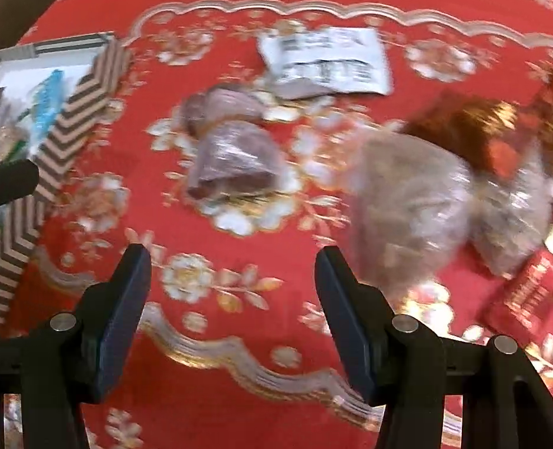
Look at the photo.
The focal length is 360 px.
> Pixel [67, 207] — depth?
About 0.231 m
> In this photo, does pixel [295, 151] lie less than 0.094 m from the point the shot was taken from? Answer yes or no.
No
